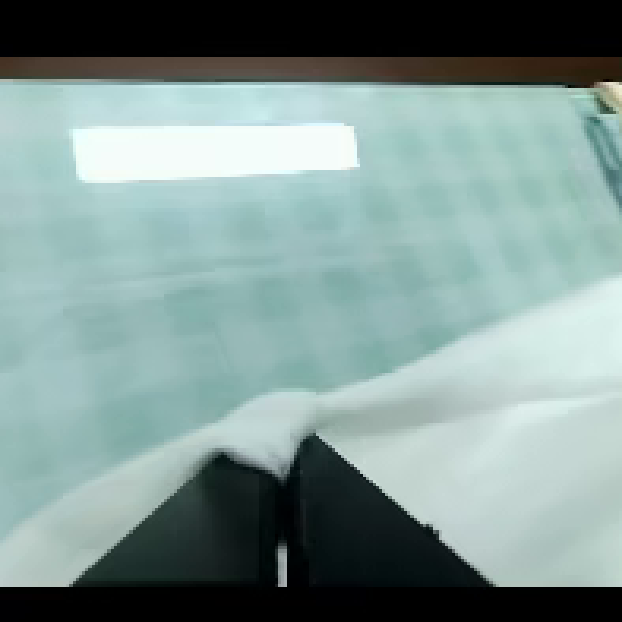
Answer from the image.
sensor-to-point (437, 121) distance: 34.3 inches
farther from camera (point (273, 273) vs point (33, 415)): point (273, 273)
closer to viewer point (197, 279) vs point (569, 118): point (197, 279)
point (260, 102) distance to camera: 29.9 inches
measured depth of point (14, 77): 25.5 inches
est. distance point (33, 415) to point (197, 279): 7.0 inches
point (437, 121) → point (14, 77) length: 17.9 inches
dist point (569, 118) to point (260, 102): 18.0 inches
